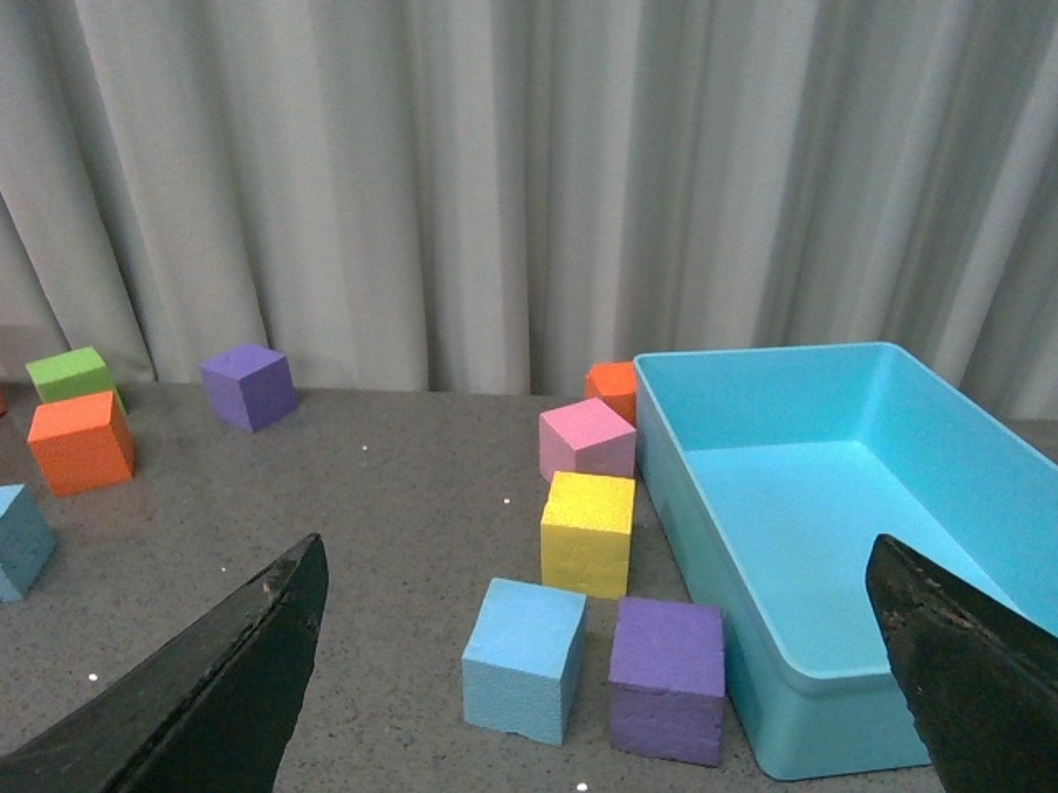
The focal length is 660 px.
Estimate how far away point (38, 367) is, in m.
0.633
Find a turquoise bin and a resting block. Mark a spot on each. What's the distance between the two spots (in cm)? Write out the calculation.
Turquoise bin: pixel (784, 455), depth ≈ 59.7 cm
Resting block: pixel (523, 656), depth ≈ 35.2 cm
Gap in the image plane ≈ 25.1 cm
Depth gap = 59.7 − 35.2 = 24.5 cm
Straight-line distance = √(gap in the image plane² + depth gap²) = √(25.1² + 24.5²) = 35.1 cm
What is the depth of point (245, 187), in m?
0.634
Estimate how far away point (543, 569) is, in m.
0.455
